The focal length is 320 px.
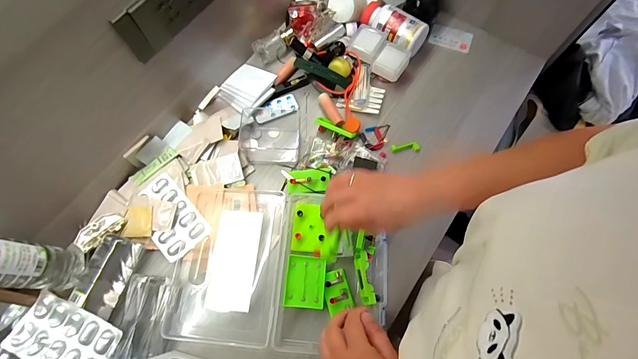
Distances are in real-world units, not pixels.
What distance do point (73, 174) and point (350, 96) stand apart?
1.581ft

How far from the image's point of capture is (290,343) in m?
0.469

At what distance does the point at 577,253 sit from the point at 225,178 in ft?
1.579

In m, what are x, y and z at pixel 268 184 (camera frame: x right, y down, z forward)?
(-0.091, 0.008, 0.576)

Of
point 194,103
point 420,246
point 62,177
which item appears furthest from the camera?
point 420,246

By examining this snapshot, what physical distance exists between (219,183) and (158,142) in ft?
0.429

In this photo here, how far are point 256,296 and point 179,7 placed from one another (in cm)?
43.8

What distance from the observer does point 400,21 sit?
607mm

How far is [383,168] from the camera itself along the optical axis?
0.560m

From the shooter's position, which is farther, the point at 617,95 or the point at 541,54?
the point at 617,95

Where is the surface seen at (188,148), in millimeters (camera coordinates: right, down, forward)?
(-229, -55, 565)

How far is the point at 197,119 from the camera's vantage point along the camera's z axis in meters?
0.584

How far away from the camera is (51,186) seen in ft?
1.585

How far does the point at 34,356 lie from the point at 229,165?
0.362 meters

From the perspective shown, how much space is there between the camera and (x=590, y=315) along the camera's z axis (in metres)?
0.180

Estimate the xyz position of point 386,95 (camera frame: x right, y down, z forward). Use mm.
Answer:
(131, -162, 618)

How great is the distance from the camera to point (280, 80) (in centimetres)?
62.2

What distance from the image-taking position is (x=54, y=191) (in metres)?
0.487

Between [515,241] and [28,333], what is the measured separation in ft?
1.945

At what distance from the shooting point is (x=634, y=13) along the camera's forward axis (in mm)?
780

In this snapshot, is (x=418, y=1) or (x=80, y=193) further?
(x=418, y=1)

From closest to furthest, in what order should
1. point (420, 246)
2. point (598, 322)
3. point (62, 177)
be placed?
point (598, 322)
point (62, 177)
point (420, 246)

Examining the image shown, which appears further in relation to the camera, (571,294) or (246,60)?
(246,60)
